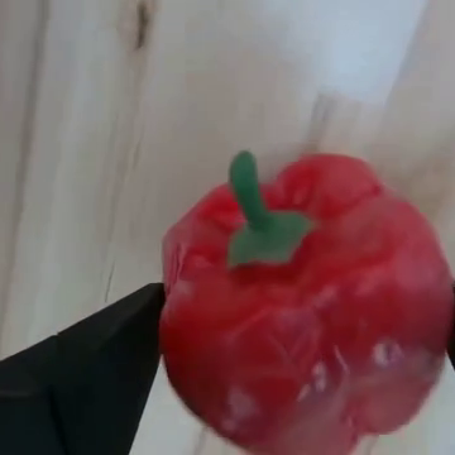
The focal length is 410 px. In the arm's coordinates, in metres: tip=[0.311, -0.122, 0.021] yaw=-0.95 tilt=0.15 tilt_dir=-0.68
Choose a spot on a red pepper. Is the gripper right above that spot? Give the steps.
Red pepper: pixel (310, 291)
Spot straight below the gripper: (300, 298)
Error right in the image ≈ -0.004 m
Error up in the image ≈ 0.015 m
Image right, in the arm's axes = (cos(yaw), sin(yaw)) = (cos(-0.95), sin(-0.95)) = (0.582, -0.813)
Image up, in the arm's axes = (-sin(yaw), cos(yaw)) = (0.813, 0.582)
Move = error right × image right + error up × image up = -0.004 × (0.582, -0.813) + 0.015 × (0.813, 0.582) = (0.010, 0.012) m
Target = tip + move = (0.311, -0.122) + (0.010, 0.012) = (0.321, -0.110) m
Distance to move = √(0.010² + 0.012²) = 0.016 m
Lined up (within 0.02 m)? 0.016 < 0.02, so yes
